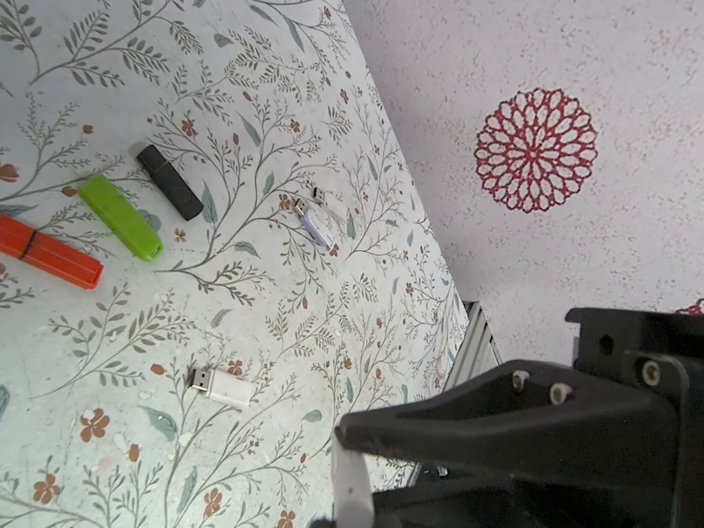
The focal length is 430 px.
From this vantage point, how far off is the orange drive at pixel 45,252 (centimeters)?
24.2 centimeters
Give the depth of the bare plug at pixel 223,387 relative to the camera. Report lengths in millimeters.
306 millimeters
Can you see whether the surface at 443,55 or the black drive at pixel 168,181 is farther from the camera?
the surface at 443,55
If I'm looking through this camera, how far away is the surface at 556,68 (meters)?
0.611 meters
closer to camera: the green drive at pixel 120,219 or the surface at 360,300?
the green drive at pixel 120,219
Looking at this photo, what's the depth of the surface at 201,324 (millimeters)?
308 millimeters
